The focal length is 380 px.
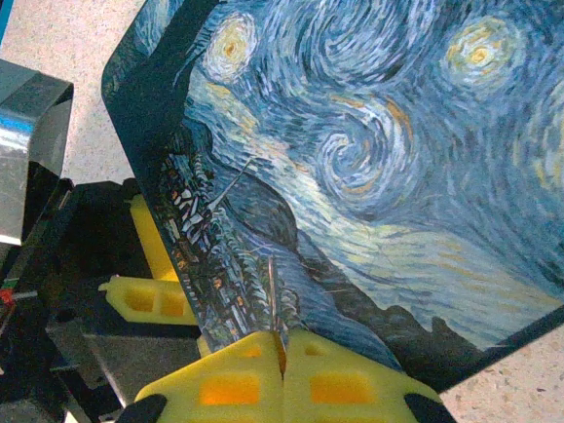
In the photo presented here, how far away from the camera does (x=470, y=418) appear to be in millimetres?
137

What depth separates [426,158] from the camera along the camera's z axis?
0.083 m

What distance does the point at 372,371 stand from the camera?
0.231ft

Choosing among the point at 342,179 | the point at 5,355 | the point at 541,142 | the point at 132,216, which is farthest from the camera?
the point at 132,216

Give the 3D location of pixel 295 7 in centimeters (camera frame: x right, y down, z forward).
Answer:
(0.4, -5.8, 10.7)

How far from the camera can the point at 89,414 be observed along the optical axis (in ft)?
0.461

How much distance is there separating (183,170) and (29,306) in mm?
67

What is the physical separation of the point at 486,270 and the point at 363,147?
0.038 meters

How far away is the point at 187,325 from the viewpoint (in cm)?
12.5

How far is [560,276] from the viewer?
0.221 feet

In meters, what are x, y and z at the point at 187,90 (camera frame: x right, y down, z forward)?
(-0.033, -0.042, 0.132)

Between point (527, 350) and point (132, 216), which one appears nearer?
point (527, 350)

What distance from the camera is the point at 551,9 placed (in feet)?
0.231

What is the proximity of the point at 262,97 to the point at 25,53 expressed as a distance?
1.492 ft

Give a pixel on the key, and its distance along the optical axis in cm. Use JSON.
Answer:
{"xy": [273, 294], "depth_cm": 10.1}

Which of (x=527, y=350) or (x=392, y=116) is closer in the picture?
(x=392, y=116)

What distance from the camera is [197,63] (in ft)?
0.429

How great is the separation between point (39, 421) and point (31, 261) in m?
0.053
